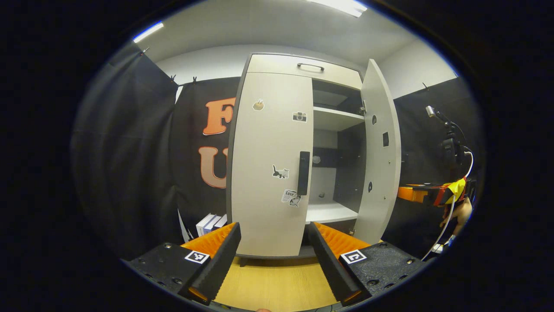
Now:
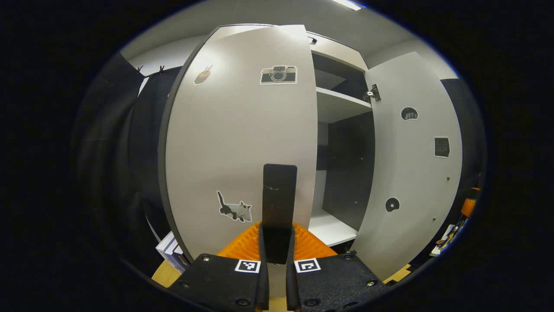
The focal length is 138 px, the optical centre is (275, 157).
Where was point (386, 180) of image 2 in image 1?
[373, 170]
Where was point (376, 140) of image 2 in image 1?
[366, 143]
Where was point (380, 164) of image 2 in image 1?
[369, 160]
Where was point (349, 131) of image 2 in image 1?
[351, 137]
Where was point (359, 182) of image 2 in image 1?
[357, 174]
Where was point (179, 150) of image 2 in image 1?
[246, 149]
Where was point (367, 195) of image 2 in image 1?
[362, 182]
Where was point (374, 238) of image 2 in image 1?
[368, 214]
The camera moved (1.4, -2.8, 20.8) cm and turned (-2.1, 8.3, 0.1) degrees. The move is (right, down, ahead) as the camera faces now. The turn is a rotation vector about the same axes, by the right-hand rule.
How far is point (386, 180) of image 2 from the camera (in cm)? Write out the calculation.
Match in image 1: (373, 170)
Lens distortion: too large to triangulate
Estimated depth ~ 26.9 cm
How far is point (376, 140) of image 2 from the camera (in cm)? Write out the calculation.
Match in image 1: (366, 143)
Lens distortion: too large to triangulate
Estimated depth ~ 31.2 cm
